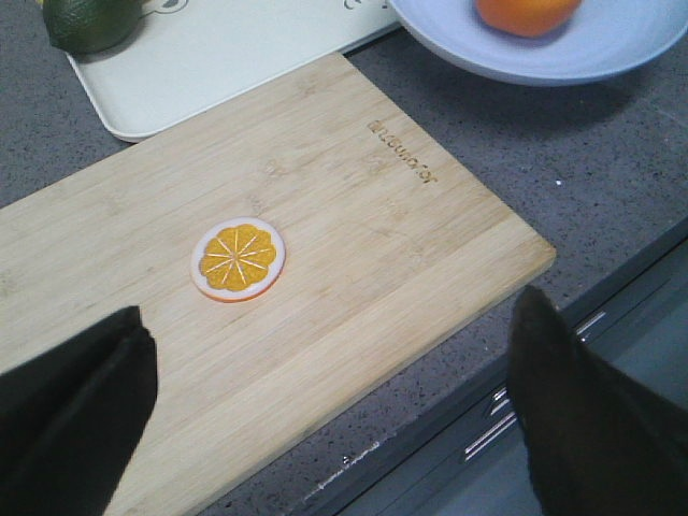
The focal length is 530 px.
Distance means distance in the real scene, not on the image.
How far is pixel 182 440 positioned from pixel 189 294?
3.25 inches

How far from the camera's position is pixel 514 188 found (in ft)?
1.146

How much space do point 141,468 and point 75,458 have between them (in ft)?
0.686

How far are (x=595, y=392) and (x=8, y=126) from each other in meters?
0.478

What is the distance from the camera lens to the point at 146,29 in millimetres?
486

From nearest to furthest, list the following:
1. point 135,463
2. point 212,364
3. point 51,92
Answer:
point 135,463 → point 212,364 → point 51,92

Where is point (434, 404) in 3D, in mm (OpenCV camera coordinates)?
(47, 90, 279)

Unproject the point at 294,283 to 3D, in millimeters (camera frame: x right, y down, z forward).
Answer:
(-30, 29, 311)

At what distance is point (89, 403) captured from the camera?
77 mm

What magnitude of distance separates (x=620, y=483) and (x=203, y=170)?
0.333 m

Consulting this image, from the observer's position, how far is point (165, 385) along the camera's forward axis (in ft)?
0.919

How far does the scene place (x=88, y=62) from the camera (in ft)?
1.524

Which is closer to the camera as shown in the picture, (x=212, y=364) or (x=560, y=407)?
(x=560, y=407)

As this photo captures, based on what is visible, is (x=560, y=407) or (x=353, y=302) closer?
(x=560, y=407)

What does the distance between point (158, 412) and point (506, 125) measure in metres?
0.293

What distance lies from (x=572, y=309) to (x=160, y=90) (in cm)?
35.1

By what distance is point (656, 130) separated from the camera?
14.18 inches

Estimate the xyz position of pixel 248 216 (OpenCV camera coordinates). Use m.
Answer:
(-0.062, -0.011, 0.341)

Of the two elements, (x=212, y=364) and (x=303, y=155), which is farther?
(x=303, y=155)

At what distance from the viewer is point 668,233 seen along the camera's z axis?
32.8 centimetres

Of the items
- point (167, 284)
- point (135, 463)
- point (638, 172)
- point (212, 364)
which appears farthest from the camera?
point (638, 172)

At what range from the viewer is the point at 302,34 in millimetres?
460

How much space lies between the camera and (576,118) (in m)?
0.375
